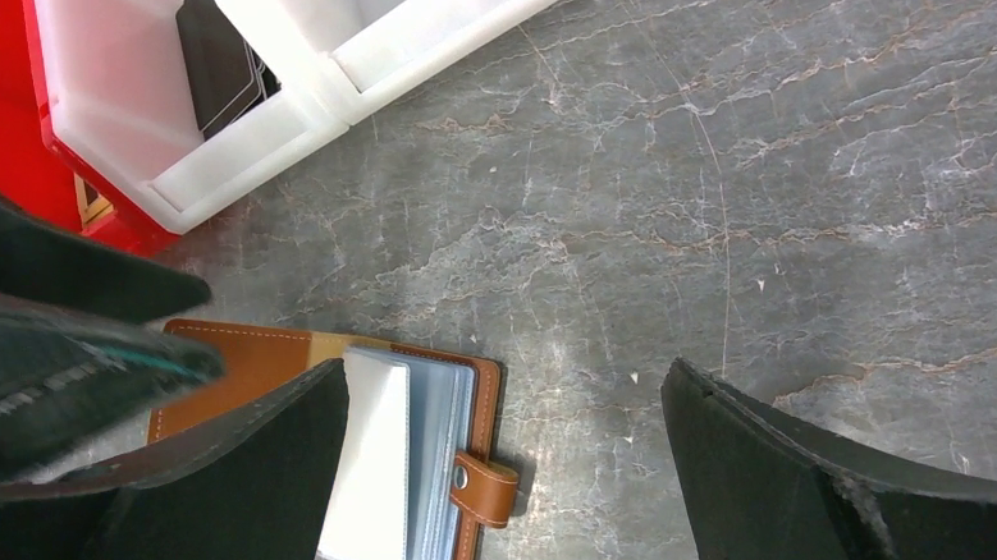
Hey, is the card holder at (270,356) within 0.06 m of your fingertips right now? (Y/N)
N.
